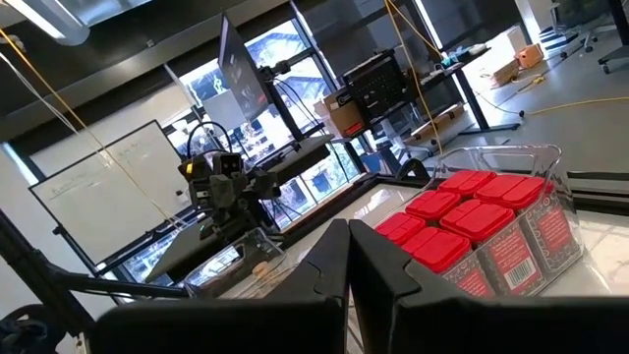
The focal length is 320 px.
The surface at (199, 70) — depth? Tell me briefly.
=> The depth is 3.68 meters.
Given 2.6 meters, is the surface at (453, 95) nearer the camera than that? Return a boolean.
=> false
Is the separation between the surface at (76, 143) and the camera under 8 meters? Return a boolean.
=> true
Range to the surface at (466, 106)? Tell me briefly.
=> I'd say 3.69 meters.
Would you say the surface at (64, 247) lies more than 2 meters from where the camera is? Return a boolean.
=> true
From the camera, how far is the surface at (516, 108)? Tell me briefly.
=> Maybe 3.20 meters.
If I'm looking through this camera, how far away is the surface at (93, 85)? Tell me briefly.
=> 3.34 meters.
